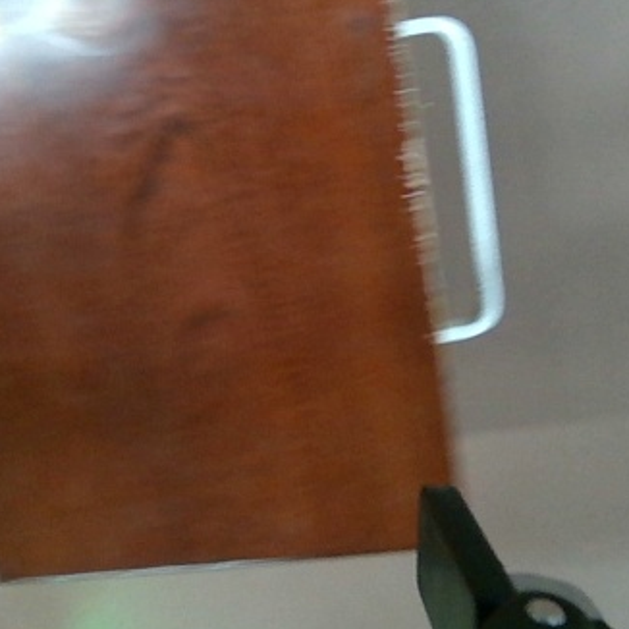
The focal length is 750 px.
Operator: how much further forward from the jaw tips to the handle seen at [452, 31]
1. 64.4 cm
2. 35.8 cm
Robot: 2
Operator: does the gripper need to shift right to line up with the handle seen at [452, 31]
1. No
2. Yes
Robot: 2
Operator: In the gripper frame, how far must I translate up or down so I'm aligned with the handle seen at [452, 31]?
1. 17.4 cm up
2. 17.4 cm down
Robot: 1
